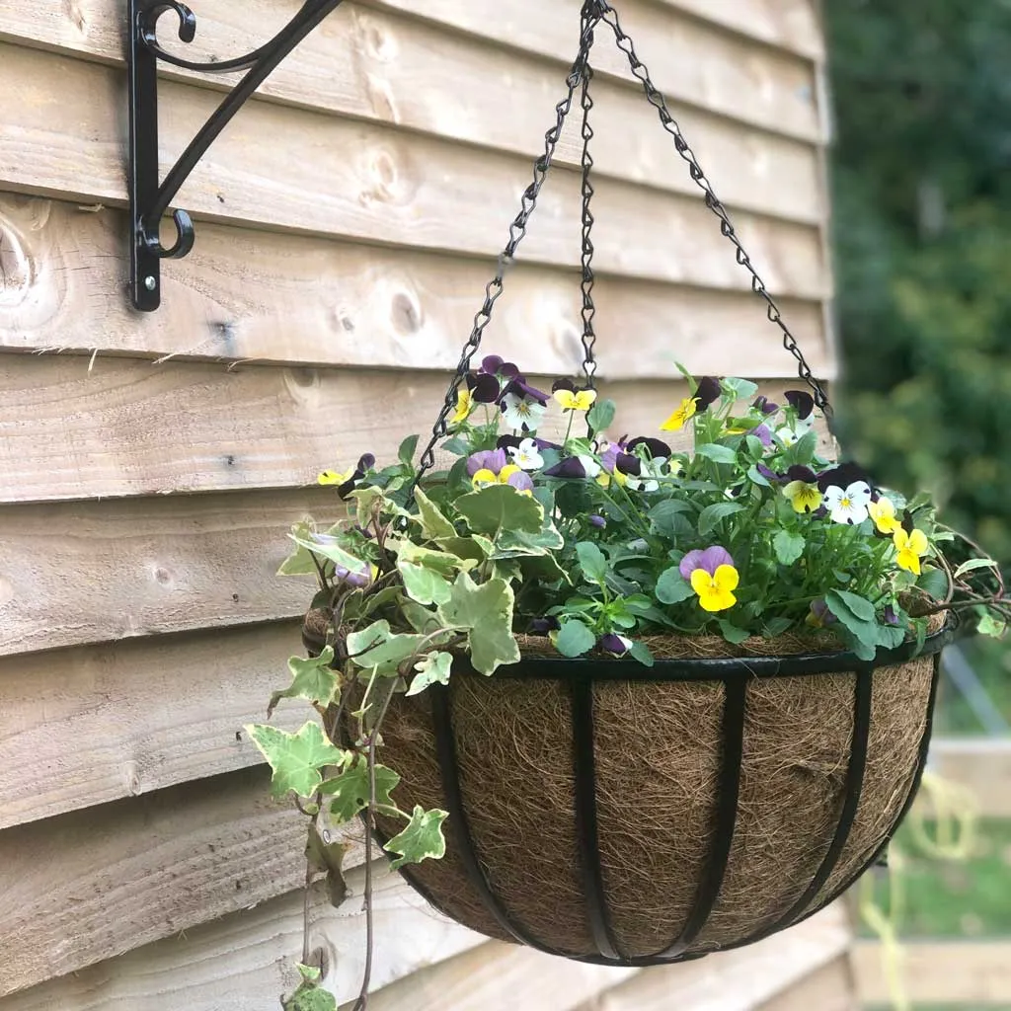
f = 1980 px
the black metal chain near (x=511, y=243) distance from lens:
1151 mm.
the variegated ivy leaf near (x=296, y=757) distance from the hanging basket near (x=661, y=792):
189 mm.
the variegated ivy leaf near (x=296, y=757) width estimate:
53 mm.
